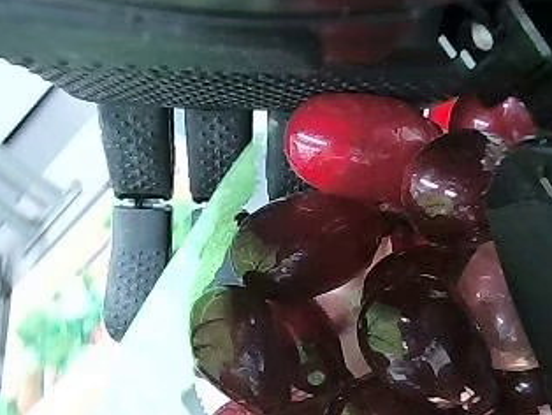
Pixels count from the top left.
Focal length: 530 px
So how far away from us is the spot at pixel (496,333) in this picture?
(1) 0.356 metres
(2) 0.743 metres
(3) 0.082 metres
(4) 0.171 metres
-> 3
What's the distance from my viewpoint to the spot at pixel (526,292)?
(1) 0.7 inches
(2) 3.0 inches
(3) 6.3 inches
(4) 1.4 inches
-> 2
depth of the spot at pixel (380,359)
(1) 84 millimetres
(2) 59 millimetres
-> 1
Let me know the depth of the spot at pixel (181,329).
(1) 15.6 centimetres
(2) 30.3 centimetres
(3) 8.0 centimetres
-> 3
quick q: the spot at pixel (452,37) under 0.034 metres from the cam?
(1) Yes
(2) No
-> 2
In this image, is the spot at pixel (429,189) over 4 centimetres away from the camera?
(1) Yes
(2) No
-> 1
